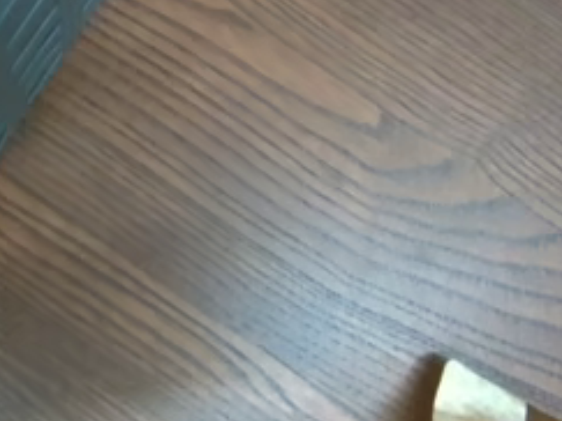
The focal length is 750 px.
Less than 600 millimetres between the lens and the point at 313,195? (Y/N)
Y
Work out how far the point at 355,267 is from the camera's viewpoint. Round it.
35 centimetres
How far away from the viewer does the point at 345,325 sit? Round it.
35 centimetres
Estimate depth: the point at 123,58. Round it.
34 centimetres
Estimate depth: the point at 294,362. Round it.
34 centimetres
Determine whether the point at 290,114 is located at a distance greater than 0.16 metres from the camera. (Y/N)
Y
